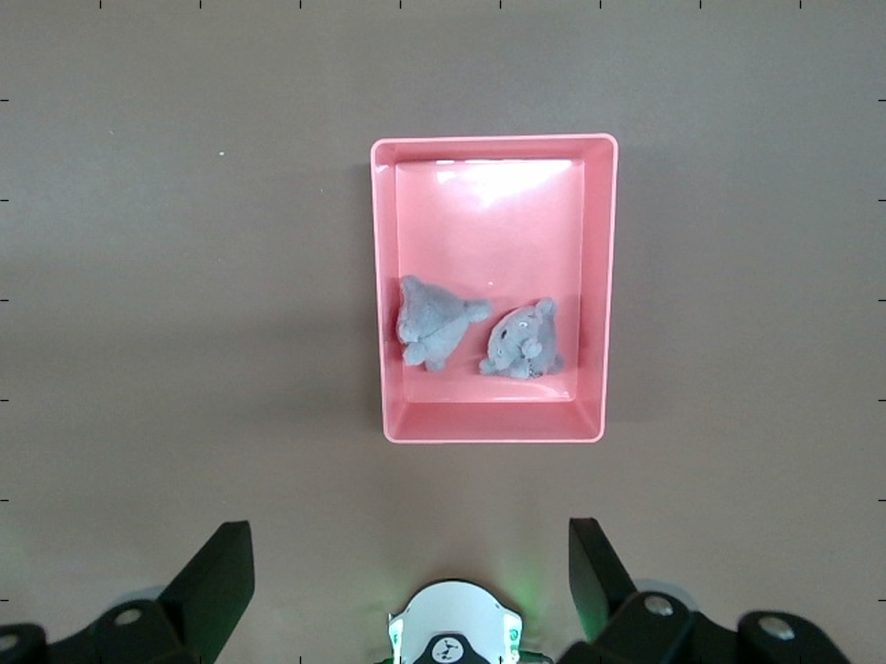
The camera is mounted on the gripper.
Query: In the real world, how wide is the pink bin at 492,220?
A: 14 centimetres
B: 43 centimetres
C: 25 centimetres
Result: C: 25 centimetres
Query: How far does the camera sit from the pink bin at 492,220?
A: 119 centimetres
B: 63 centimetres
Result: B: 63 centimetres
